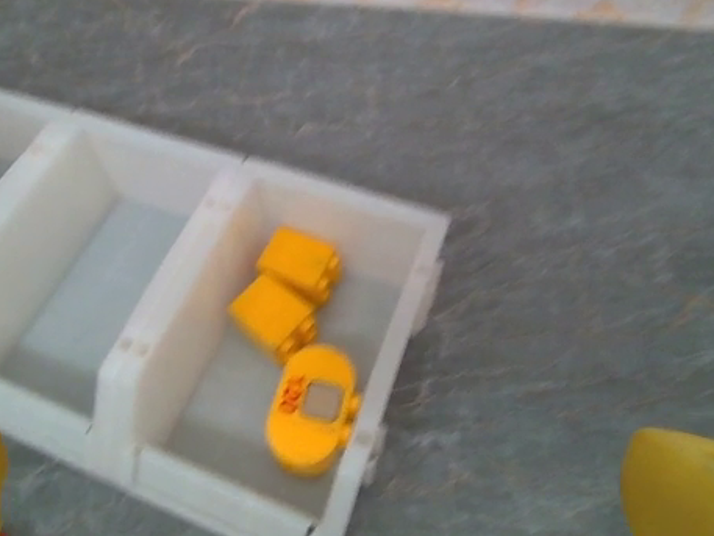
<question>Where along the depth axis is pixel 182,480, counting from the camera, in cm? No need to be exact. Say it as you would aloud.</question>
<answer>twenty-nine centimetres</answer>
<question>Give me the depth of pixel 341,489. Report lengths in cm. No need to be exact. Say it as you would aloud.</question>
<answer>twenty-seven centimetres</answer>
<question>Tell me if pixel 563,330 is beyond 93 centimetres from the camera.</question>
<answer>no</answer>
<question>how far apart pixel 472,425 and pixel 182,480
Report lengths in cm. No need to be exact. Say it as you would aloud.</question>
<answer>sixteen centimetres</answer>
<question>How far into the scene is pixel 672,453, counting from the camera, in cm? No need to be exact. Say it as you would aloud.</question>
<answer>nine centimetres</answer>
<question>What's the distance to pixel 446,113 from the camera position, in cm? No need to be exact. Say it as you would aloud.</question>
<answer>forty-seven centimetres</answer>
